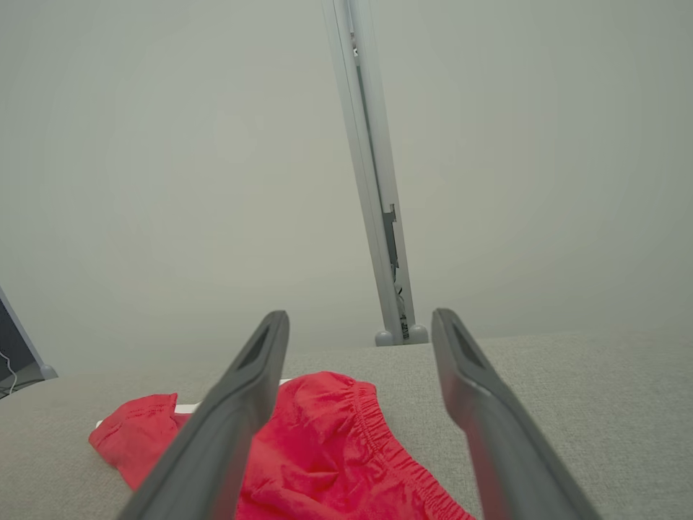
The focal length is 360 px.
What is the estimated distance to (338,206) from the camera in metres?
0.679

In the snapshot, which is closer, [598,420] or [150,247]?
[598,420]

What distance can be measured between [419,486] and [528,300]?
1.858 feet

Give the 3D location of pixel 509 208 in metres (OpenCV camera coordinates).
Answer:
(0.291, -0.092, 0.630)

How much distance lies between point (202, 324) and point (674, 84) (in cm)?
98.1

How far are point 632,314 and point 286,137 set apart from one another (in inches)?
28.43

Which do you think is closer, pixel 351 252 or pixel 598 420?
pixel 598 420

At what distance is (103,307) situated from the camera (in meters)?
0.857

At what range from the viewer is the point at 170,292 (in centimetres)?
80.7

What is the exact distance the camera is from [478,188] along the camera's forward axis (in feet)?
2.062

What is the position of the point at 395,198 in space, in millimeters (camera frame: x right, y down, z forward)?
(91, -114, 663)

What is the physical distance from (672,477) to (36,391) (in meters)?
0.770

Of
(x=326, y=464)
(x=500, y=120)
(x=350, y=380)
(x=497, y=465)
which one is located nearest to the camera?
(x=497, y=465)

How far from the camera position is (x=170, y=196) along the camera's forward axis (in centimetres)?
73.0

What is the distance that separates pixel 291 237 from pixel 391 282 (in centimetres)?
21.9

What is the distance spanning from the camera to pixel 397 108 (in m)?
0.611

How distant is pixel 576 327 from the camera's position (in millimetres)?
678

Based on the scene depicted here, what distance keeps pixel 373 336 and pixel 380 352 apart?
29.2cm

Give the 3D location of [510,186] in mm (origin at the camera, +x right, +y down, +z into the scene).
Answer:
(288, -128, 617)

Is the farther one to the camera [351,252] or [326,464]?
[351,252]

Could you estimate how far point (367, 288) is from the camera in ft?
2.378

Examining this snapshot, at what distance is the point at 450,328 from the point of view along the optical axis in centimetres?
9.8

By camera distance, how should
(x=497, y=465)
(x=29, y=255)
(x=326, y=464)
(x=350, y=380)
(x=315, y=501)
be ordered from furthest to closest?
(x=29, y=255) → (x=350, y=380) → (x=326, y=464) → (x=315, y=501) → (x=497, y=465)
